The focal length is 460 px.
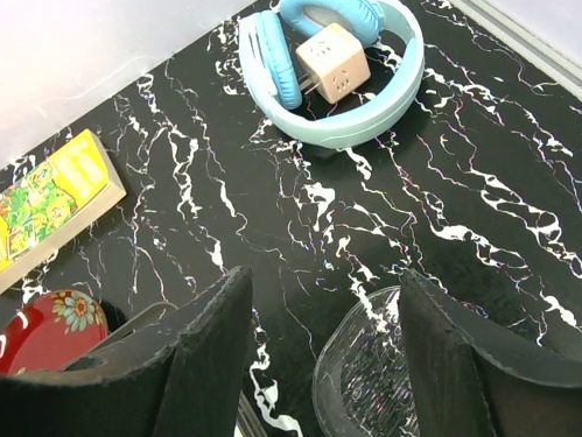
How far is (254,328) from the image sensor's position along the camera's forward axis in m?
0.434

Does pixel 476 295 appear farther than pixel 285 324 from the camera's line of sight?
No

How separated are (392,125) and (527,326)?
24.3 cm

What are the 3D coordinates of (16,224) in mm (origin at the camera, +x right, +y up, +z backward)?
(-340, -7, -592)

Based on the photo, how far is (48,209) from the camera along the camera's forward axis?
583 mm

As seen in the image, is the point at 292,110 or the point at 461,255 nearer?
the point at 461,255

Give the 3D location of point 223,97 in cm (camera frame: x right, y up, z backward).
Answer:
(-8.7, 15.7, -59.9)

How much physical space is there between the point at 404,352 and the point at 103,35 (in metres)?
0.554

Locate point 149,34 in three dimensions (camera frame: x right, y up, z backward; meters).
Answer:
(-0.195, 0.256, -0.649)

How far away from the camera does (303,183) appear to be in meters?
0.489

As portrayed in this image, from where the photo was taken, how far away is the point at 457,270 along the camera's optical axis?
38.7 centimetres

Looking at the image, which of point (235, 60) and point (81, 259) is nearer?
point (81, 259)

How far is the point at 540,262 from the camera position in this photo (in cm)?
36.5

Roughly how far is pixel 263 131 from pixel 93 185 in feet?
0.708

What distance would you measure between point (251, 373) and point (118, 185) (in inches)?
11.54

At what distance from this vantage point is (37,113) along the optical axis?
0.666 meters

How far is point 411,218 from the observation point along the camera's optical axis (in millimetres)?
426

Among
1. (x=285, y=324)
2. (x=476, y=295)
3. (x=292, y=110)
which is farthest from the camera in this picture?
(x=292, y=110)

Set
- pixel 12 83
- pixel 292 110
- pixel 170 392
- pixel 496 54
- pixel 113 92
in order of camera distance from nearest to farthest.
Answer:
pixel 170 392, pixel 496 54, pixel 292 110, pixel 12 83, pixel 113 92

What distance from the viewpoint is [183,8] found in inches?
25.28

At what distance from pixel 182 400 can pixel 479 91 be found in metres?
0.466

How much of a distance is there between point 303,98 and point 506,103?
22.7cm

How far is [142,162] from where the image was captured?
59.7 centimetres
